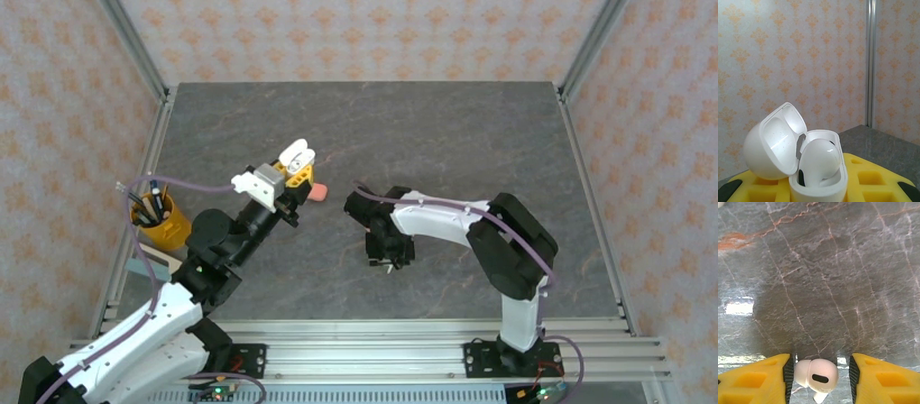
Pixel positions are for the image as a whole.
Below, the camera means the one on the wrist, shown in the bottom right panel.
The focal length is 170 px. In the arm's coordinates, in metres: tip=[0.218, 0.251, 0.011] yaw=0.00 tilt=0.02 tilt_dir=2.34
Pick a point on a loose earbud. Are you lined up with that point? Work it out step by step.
Loose earbud: pixel (815, 376)
Spot straight below the gripper: (821, 361)
Gap right in the image ≈ -0.003 m
Gap up in the image ≈ 0.001 m
Image right, in the arm's axes = (cos(yaw), sin(yaw)) = (cos(0.00), sin(0.00)) = (1.000, 0.000)
Image up, in the arm's axes = (-sin(yaw), cos(yaw)) = (0.000, 1.000)
Move = gap right · image right + gap up · image up = -0.003 · (1.000, 0.000) + 0.001 · (0.000, 1.000) = (-0.003, 0.001) m
New position = tip + move = (0.218, 0.251) + (-0.003, 0.001) = (0.215, 0.252) m
Distance to move = √((-0.003)² + 0.001²) = 0.003 m
Lined up (within 0.02 m)? 0.003 < 0.02, so yes
